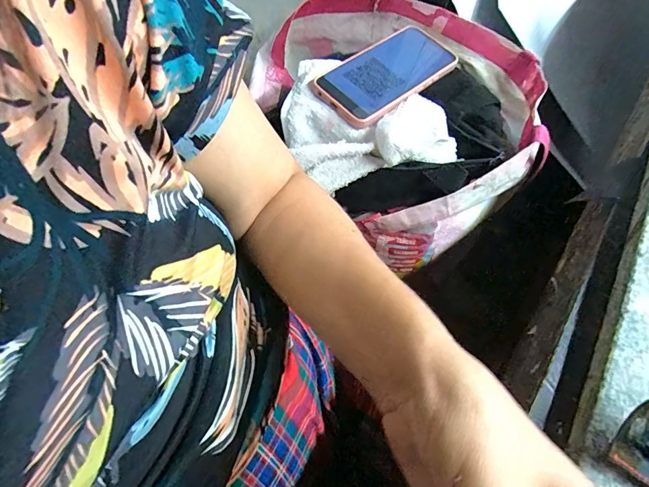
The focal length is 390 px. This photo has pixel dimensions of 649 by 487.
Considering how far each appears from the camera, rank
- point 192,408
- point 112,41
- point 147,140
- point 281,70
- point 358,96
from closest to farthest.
point 112,41 < point 147,140 < point 192,408 < point 358,96 < point 281,70

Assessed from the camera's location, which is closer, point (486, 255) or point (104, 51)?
point (104, 51)

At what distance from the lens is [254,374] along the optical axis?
28.4 centimetres

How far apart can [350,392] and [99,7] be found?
400 millimetres

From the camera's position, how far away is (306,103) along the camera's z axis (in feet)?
1.345

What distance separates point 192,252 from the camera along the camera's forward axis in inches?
8.80

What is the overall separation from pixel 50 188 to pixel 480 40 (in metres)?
0.492

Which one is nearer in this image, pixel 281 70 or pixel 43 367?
pixel 43 367

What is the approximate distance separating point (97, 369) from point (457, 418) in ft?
0.569

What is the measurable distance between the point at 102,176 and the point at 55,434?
0.400ft

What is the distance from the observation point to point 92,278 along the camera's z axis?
0.190 metres

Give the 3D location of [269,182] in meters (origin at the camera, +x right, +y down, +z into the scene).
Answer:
(-0.040, -0.045, 0.286)

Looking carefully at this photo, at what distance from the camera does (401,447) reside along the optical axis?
0.187m

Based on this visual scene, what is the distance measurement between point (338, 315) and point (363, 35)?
1.439ft

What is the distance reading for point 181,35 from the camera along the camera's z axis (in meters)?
0.194

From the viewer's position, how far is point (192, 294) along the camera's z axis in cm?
22.4

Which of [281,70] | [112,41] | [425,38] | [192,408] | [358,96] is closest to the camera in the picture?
[112,41]

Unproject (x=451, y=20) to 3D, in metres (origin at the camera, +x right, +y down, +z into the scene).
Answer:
(0.155, -0.272, 0.477)

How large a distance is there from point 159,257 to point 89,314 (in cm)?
4.2

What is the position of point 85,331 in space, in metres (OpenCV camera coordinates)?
(-0.117, 0.043, 0.191)

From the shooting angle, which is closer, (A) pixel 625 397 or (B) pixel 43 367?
(B) pixel 43 367

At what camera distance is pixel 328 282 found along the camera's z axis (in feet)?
0.841

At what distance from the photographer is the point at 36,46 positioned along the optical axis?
0.147 m
